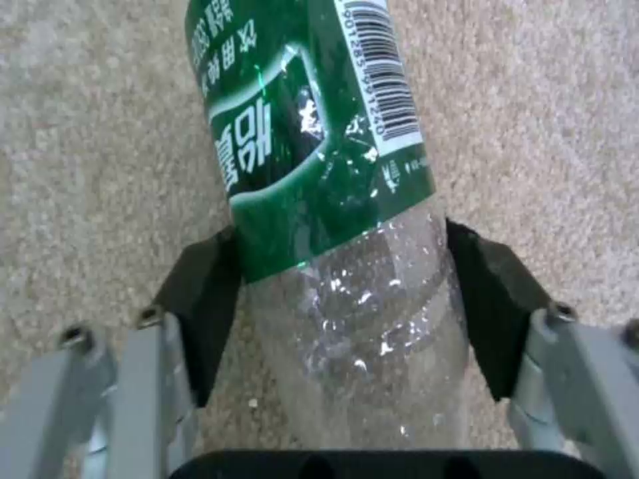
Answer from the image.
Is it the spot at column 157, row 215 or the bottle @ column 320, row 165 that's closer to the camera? bottle @ column 320, row 165
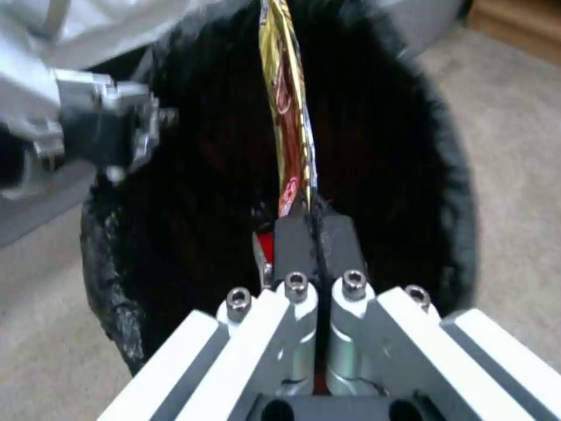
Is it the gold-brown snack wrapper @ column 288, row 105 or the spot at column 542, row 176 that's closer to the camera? gold-brown snack wrapper @ column 288, row 105
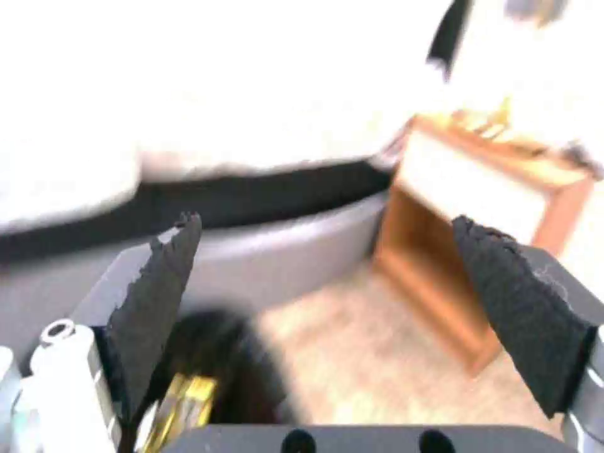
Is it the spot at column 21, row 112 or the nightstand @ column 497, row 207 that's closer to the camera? spot at column 21, row 112
